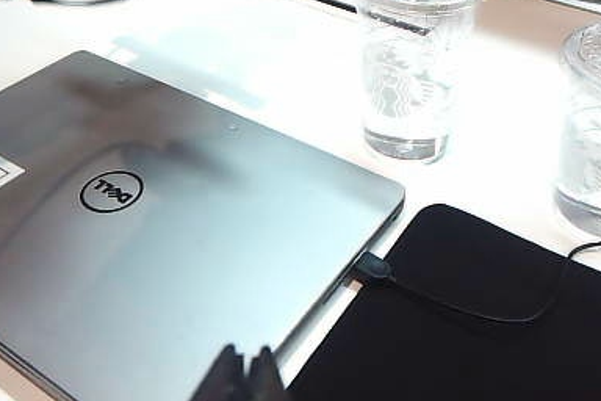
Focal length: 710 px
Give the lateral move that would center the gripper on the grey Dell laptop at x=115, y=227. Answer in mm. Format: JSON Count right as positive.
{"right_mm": -123}
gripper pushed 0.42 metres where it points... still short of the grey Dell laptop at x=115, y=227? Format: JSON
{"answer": false}
